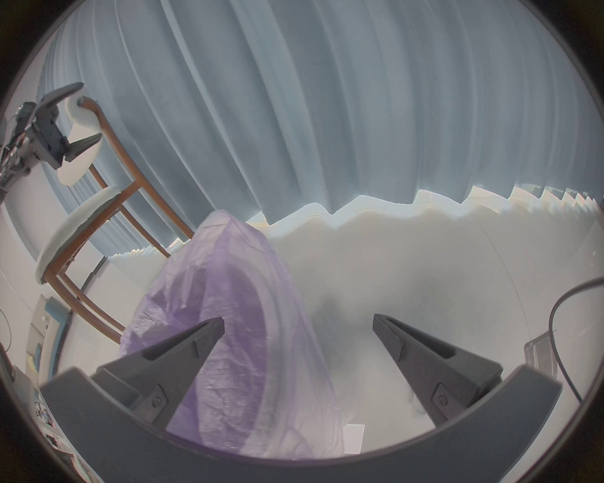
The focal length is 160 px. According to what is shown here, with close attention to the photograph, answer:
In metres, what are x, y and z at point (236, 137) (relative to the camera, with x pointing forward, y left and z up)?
(0.368, 0.176, 0.278)

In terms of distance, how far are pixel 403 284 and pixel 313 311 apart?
0.198 meters

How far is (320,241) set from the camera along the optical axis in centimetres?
47.0

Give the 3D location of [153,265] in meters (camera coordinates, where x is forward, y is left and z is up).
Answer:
(0.761, 0.897, -0.142)

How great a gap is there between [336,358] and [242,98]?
2.021ft

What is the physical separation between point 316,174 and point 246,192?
289 mm

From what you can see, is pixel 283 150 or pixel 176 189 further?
pixel 176 189

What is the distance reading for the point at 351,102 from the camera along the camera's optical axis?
31.4 centimetres

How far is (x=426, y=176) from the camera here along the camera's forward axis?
37.1 cm

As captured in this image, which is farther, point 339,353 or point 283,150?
point 283,150

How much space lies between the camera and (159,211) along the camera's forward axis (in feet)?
1.985

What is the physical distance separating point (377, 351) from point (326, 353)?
90mm

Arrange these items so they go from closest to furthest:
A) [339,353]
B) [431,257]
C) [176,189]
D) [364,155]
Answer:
[339,353] → [431,257] → [364,155] → [176,189]

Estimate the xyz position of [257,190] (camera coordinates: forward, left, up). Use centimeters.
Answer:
(47.5, 13.7, 15.6)

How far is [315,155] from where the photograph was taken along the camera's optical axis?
0.382 meters

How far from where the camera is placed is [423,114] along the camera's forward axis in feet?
0.792

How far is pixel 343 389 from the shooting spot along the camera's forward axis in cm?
20.7

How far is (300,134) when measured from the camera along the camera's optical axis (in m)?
0.368

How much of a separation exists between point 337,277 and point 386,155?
0.336m

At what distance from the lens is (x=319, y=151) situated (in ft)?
1.204

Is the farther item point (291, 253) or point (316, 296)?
point (291, 253)

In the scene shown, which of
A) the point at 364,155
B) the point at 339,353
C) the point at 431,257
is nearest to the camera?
the point at 339,353

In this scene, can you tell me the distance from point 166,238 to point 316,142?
2.908ft
